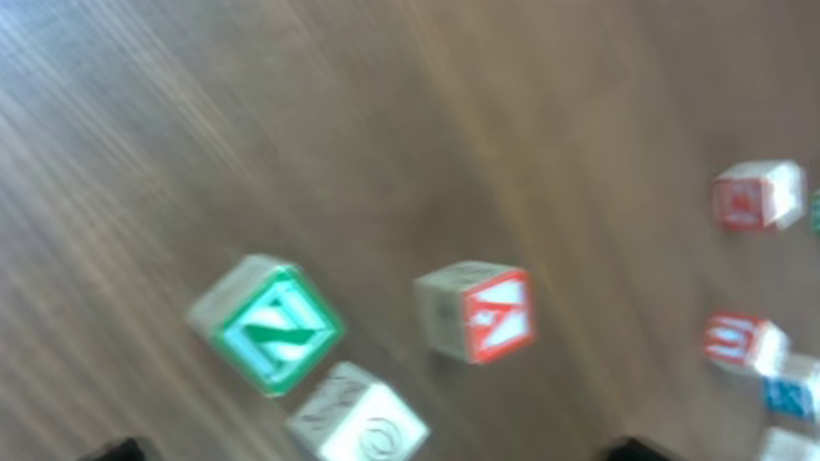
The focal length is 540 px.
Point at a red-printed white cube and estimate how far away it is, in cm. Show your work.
Location: (745, 344)
Edge pixels: (741, 373), (750, 315)
Span in the image = sqrt((750 - 741)**2 + (373 - 315)**2) = 59 px
True span ~ 3.6 cm
Depth = focal length * true span / span in the image = 540 * 3.6 / 59 = 32.9 cm
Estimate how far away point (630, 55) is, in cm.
26.9
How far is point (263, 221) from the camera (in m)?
0.183
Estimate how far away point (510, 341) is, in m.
0.208
